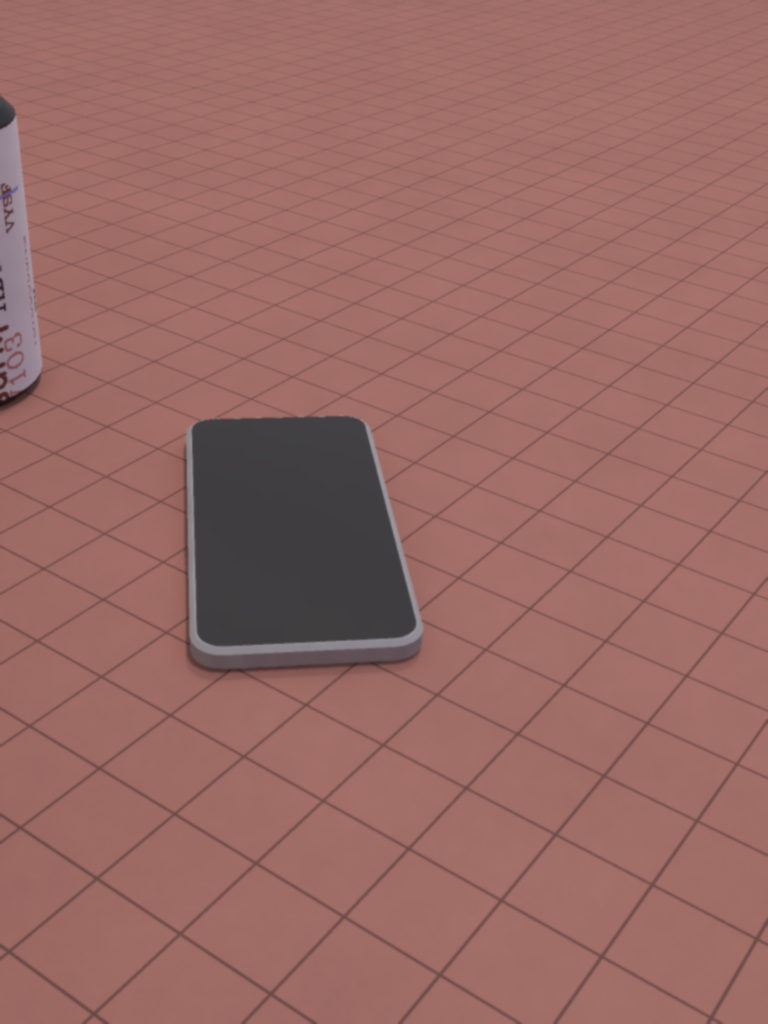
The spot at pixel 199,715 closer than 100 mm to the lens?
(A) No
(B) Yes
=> (A)
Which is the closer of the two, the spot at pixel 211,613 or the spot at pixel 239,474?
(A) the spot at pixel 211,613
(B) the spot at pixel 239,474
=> (A)
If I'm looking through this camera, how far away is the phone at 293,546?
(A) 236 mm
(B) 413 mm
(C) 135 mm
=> (B)
